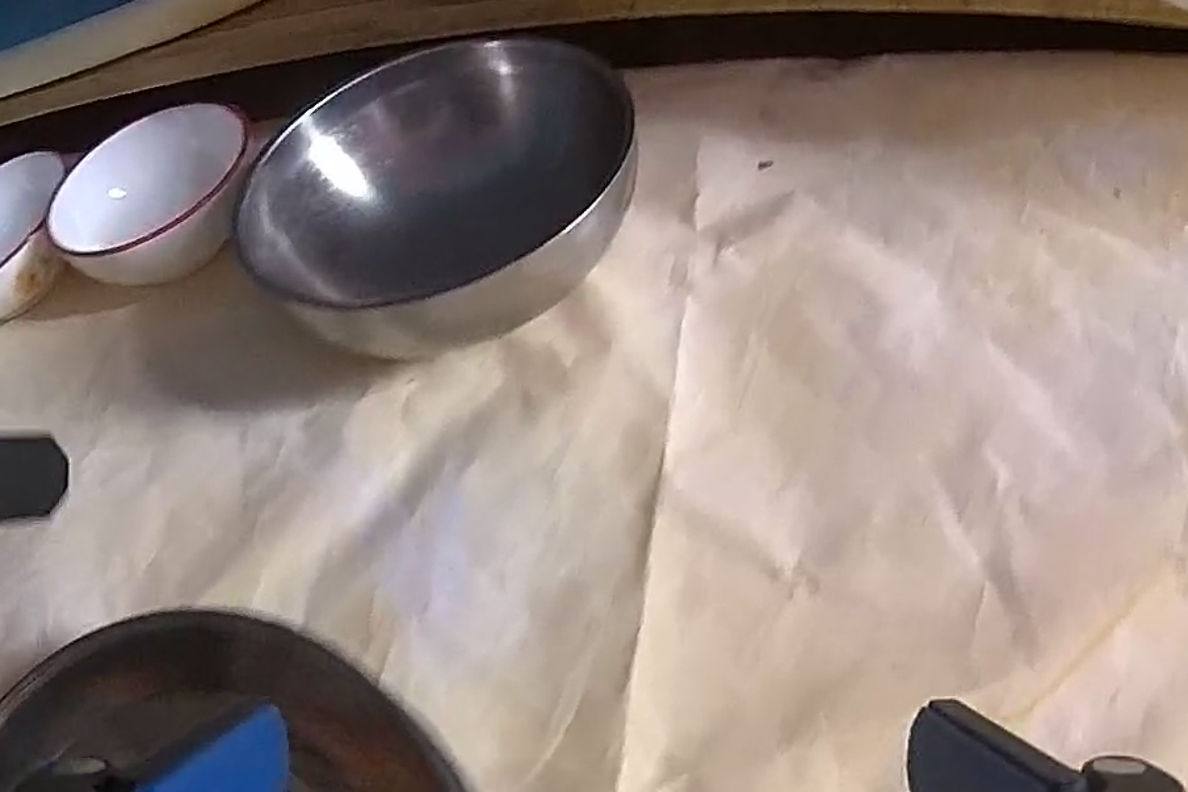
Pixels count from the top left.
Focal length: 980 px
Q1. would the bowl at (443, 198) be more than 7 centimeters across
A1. yes

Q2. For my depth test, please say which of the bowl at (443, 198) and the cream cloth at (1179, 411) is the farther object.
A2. bowl

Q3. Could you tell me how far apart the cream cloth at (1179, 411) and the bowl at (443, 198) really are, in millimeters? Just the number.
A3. 237

